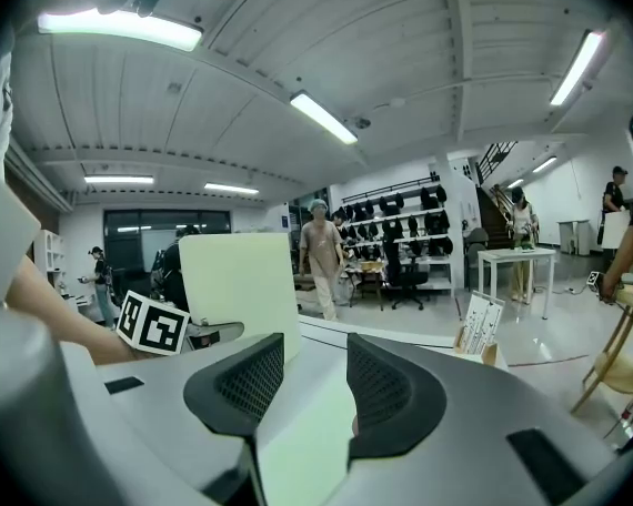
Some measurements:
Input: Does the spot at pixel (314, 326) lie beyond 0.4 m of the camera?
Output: yep
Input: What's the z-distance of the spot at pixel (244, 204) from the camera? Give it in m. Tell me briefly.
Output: Around 4.94 m.
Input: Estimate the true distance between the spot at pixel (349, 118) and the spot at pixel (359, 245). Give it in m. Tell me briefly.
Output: Best guess: 2.16 m.
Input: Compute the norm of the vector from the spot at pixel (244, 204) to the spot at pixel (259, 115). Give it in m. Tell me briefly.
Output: 3.49 m
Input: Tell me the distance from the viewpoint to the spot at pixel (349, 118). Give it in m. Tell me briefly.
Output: Roughly 2.04 m from the viewpoint.
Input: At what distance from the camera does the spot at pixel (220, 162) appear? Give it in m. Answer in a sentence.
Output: I'd estimate 2.71 m.
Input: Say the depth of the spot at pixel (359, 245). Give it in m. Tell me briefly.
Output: 3.13 m or so.
